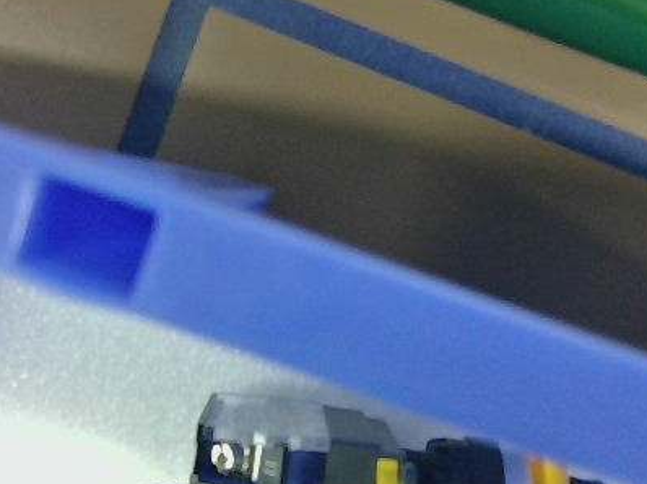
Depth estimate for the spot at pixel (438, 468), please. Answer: 0.147 meters.
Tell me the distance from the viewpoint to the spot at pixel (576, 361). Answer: 0.066 meters.
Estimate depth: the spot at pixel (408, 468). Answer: 0.142 meters.
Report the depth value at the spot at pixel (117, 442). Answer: 0.180 meters.
